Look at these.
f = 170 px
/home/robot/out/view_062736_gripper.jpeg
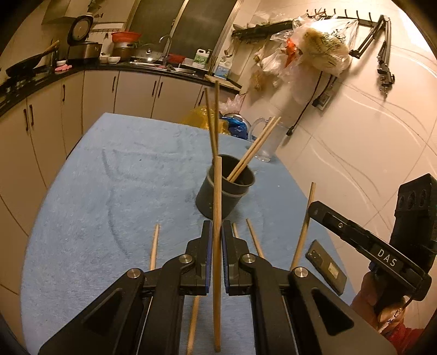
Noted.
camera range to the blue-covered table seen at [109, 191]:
27.1 centimetres
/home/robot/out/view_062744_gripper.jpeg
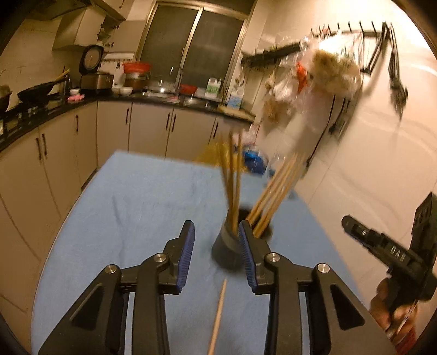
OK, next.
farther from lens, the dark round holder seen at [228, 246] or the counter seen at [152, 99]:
the counter
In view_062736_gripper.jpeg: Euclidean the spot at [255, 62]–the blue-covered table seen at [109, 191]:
144.5 centimetres
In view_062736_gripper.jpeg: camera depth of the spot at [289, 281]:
6.4 centimetres
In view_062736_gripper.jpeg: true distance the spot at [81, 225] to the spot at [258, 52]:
146.5 centimetres
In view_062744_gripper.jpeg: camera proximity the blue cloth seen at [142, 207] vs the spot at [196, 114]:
the blue cloth seen at [142, 207]
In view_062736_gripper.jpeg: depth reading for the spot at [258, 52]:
100.4 centimetres
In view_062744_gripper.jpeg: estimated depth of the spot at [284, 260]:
7.4 centimetres
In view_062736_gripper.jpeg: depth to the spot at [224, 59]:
149.2 centimetres
